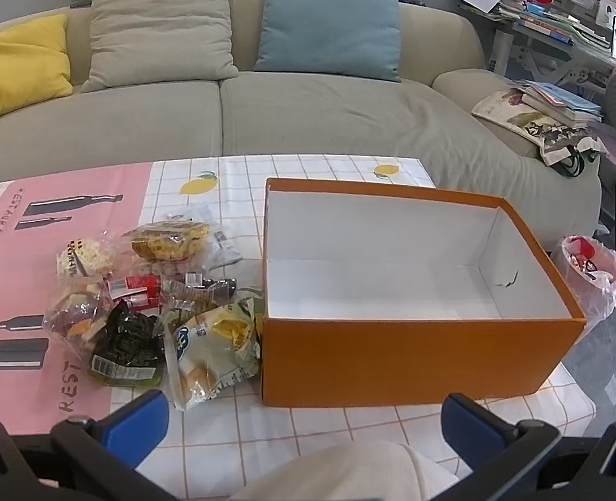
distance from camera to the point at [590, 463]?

5.9 cm.

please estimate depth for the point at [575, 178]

93.3 cm.

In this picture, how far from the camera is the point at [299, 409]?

35.5 cm.

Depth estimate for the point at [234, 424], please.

33.7 cm.

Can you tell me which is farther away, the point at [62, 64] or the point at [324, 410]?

The point at [62, 64].

